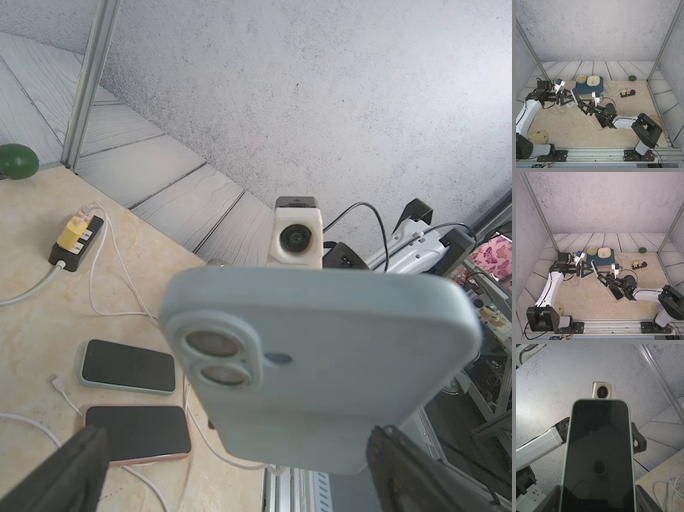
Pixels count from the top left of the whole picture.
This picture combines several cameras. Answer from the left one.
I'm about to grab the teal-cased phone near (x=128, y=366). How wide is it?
6.6cm.

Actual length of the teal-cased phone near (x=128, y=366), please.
15.0cm.

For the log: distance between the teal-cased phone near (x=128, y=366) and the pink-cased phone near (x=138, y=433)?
9.4cm.

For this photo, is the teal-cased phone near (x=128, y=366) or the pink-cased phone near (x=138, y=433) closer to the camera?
The pink-cased phone.

